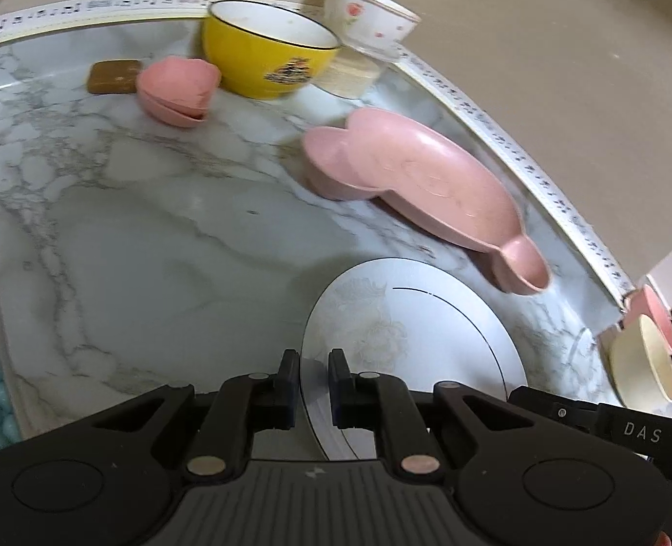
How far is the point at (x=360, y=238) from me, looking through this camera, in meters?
0.260m
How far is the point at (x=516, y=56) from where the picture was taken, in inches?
12.0in
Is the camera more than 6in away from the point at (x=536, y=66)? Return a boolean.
true
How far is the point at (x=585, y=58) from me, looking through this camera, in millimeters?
251mm
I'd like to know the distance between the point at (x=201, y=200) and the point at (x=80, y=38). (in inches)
8.7in
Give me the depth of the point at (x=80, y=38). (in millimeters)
217mm
